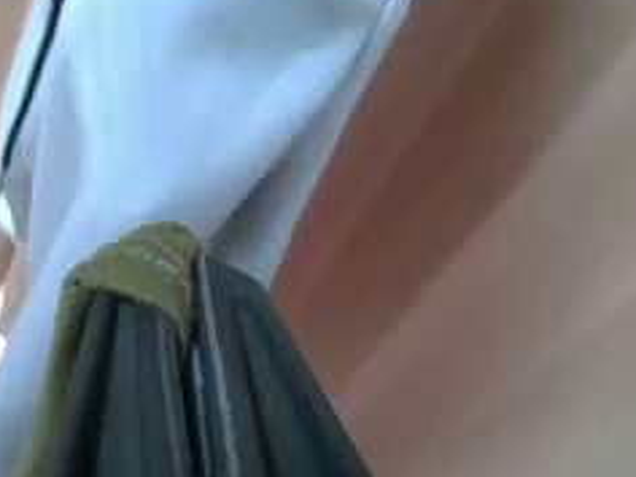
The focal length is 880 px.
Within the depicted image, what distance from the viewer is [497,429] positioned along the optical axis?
0.686 metres

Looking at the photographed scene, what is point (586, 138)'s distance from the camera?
559mm

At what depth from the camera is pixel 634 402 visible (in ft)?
2.053

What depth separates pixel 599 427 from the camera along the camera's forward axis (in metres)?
0.644

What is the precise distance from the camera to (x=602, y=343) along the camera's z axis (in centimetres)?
61.7

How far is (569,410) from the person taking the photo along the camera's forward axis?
65.1 cm

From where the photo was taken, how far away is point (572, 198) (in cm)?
58.0

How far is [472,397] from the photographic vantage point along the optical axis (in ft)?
2.240
